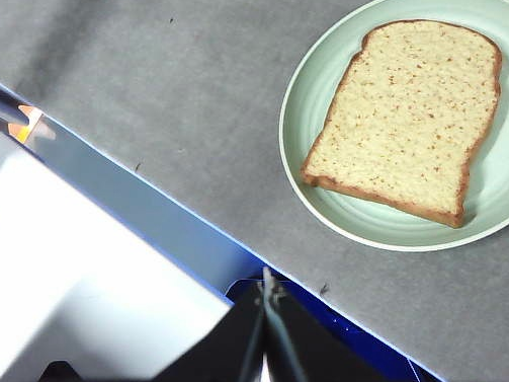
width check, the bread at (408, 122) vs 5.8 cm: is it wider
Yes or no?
Yes
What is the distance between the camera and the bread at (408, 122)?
Approximately 12.6 in.
